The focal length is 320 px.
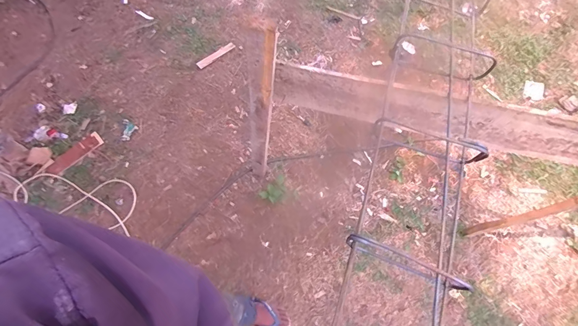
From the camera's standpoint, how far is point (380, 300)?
1336mm

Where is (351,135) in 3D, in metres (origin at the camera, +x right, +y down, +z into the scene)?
(0.307, -0.137, 1.590)

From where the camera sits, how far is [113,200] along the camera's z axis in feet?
4.888

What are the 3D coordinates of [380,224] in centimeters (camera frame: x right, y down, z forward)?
(41.2, 27.6, 146.0)

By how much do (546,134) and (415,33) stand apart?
136.1 cm

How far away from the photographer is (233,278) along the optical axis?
4.420 ft

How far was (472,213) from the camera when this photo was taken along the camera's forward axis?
1.506 meters

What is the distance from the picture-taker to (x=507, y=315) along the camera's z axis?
134.2 cm

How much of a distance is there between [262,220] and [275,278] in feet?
0.817

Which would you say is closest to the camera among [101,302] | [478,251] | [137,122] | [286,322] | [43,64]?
[101,302]

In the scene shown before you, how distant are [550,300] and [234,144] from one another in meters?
1.566

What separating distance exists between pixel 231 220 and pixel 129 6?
1.503 m

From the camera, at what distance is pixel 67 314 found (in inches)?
7.65

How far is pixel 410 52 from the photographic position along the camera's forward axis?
5.974 feet

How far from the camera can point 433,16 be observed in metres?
1.991

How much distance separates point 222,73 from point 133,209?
831mm

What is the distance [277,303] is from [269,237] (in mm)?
267

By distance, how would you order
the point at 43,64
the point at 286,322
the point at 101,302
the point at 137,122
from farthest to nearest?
the point at 43,64
the point at 137,122
the point at 286,322
the point at 101,302

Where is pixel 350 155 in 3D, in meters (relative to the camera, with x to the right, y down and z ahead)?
(0.297, -0.038, 1.564)

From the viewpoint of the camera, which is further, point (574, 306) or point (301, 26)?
point (301, 26)

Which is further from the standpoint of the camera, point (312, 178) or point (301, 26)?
point (301, 26)

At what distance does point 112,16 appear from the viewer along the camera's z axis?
195.1 centimetres

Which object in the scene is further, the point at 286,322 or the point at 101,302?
the point at 286,322
